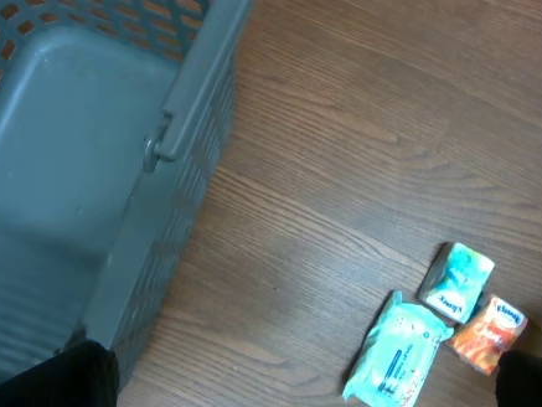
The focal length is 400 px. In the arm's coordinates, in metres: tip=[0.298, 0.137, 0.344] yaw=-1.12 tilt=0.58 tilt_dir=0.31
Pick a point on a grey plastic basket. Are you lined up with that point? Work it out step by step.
Grey plastic basket: at (70, 92)
Spot straight below the gripper: (274, 293)
Error right in the image ≈ -0.221 m
Error up in the image ≈ 0.209 m
Image right, in the arm's axes = (cos(yaw), sin(yaw)) = (cos(-1.12), sin(-1.12)) = (0.436, -0.900)
Image up, in the arm's axes = (-sin(yaw), cos(yaw)) = (0.900, 0.436)
Move = error right × image right + error up × image up = -0.221 × (0.436, -0.900) + 0.209 × (0.900, 0.436) = (0.092, 0.290) m
New position = tip + move = (0.298, 0.137) + (0.092, 0.290) = (0.390, 0.427) m
Distance to move = √(0.092² + 0.290²) = 0.304 m
Lined up (within 0.02 m)? 0.304 ≥ 0.02, so no
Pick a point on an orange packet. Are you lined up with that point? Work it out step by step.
Orange packet: at (485, 336)
Spot straight below the gripper: (274, 293)
Error right in the image ≈ 0.222 m
Error up in the image ≈ -0.043 m
Image right, in the arm's axes = (cos(yaw), sin(yaw)) = (cos(-1.12), sin(-1.12)) = (0.436, -0.900)
Image up, in the arm's axes = (-sin(yaw), cos(yaw)) = (0.900, 0.436)
Move = error right × image right + error up × image up = 0.222 × (0.436, -0.900) + (-0.043) × (0.900, 0.436) = (0.058, -0.219) m
New position = tip + move = (0.298, 0.137) + (0.058, -0.219) = (0.356, -0.082) m
Distance to move = √(0.058² + (-0.219)²) = 0.227 m
Lined up (within 0.02 m)? 0.227 ≥ 0.02, so no
